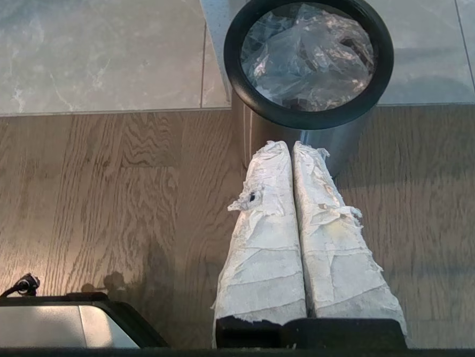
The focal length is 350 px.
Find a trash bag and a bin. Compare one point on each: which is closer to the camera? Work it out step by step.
Trash bag: pixel (306, 49), depth ≈ 46.1 cm
Bin: pixel (328, 129), depth ≈ 40.6 cm
Depths: 40.6 < 46.1
Answer: bin
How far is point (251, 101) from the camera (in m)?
0.418
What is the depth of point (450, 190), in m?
0.719
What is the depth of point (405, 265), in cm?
67.7
